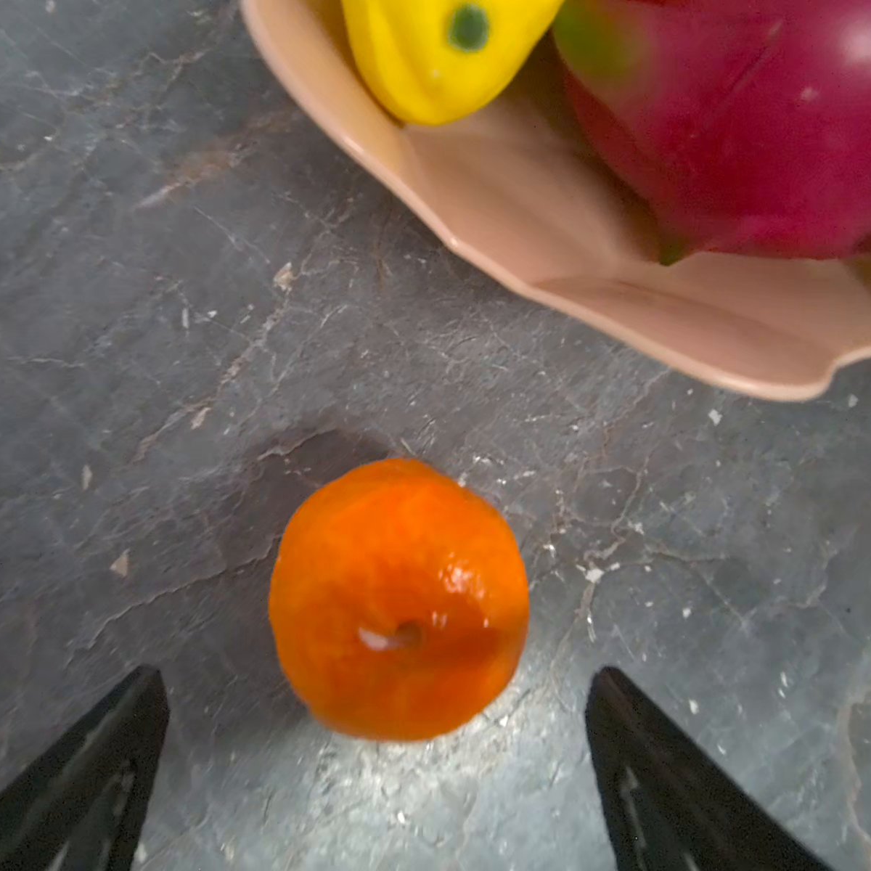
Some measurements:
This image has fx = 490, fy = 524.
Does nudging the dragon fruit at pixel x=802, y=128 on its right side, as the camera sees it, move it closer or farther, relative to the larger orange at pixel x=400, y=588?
Closer
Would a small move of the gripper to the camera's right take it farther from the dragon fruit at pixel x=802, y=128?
No
